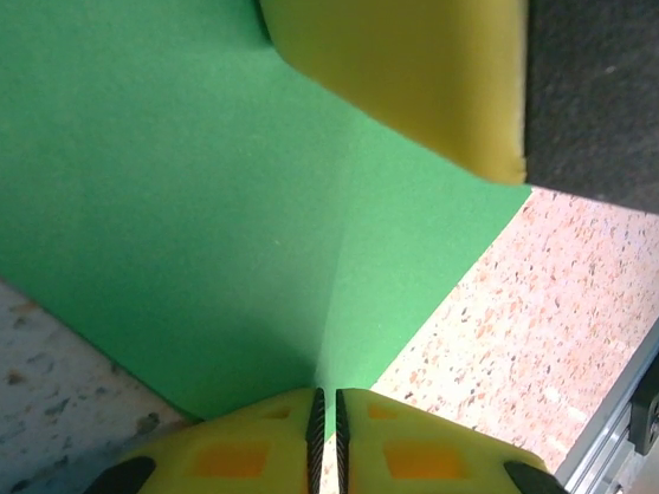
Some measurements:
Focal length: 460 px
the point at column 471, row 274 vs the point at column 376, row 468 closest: The point at column 376, row 468.
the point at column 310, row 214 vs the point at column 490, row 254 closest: The point at column 310, row 214.
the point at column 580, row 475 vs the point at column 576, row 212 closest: The point at column 576, row 212.
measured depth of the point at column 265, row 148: 7 centimetres.
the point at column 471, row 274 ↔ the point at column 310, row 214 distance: 6 centimetres.
